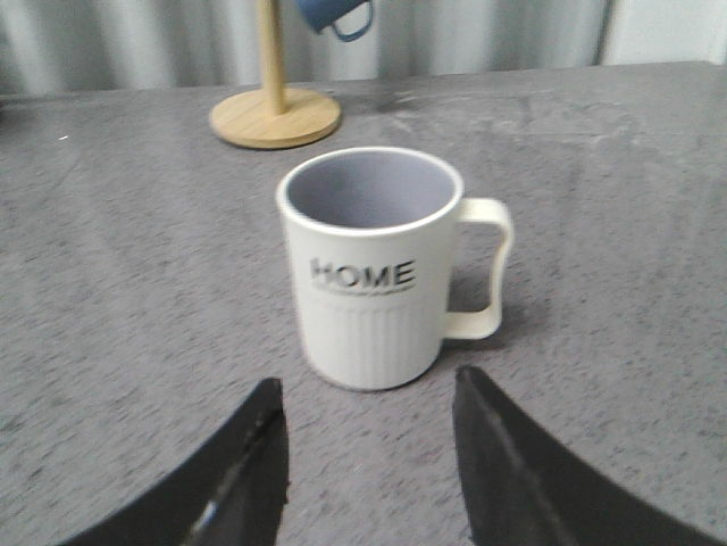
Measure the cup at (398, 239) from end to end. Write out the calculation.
Physical size: about 11.8 cm
Edges: (382, 147), (422, 372)
Size in the image = sqrt((422 - 382)^2 + (372 - 147)^2) = 229 px
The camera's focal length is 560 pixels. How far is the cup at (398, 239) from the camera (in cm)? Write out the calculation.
Distance = focal length * physical size / size in the image = 560 * 11.8 / 229 = 28.9 cm
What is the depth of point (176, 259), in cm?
38.3
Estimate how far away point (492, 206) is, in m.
0.263
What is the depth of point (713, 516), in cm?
22.9
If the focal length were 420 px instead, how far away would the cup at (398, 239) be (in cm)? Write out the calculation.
Distance = focal length * physical size / size in the image = 420 * 11.8 / 229 = 21.6 cm
